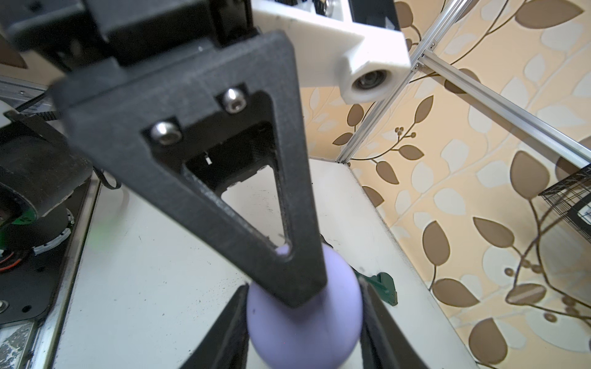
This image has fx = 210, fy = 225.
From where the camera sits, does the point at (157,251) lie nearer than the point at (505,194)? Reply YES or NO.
YES
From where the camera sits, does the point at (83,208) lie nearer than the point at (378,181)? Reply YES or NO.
YES
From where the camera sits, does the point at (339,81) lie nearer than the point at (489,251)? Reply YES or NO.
YES
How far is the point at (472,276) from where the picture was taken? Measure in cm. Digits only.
52.4
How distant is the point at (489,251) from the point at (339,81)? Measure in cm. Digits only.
61.6
